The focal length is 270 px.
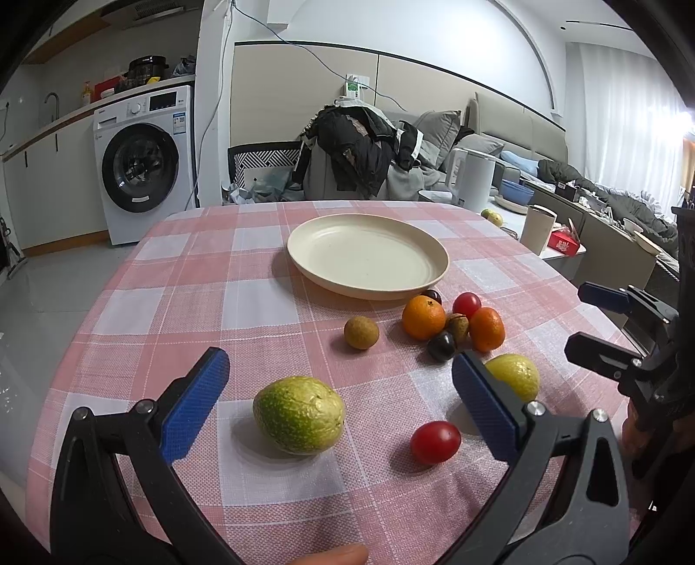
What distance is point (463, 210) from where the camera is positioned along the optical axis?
2.159ft

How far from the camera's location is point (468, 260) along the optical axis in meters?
0.41

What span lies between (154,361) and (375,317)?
0.23 m

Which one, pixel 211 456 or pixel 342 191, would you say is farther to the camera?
pixel 342 191

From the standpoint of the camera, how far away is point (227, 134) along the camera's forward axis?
5.075 ft

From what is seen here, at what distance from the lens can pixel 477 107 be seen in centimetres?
185.5

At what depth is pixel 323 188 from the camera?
1.48 metres

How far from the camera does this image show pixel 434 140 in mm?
1604

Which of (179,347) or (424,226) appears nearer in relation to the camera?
(179,347)

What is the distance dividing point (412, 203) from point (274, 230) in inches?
14.49

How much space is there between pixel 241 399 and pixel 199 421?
12.0 centimetres

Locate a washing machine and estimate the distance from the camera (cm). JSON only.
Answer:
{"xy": [143, 161], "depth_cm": 117.9}

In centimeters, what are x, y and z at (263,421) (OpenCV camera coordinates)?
(-4.6, 8.9, 13.7)

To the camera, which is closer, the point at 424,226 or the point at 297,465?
the point at 297,465

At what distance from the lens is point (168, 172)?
1.26 meters

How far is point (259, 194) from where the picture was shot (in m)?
1.75

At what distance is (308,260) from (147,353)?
0.774 feet

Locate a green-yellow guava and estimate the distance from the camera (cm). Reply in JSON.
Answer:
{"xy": [300, 415], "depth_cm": 13.2}

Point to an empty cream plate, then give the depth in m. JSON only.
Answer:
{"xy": [366, 256], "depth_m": 0.384}

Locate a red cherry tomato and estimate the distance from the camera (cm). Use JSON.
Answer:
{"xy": [435, 442], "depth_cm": 13.8}

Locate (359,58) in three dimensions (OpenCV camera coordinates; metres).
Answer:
(0.141, -1.582, 1.499)
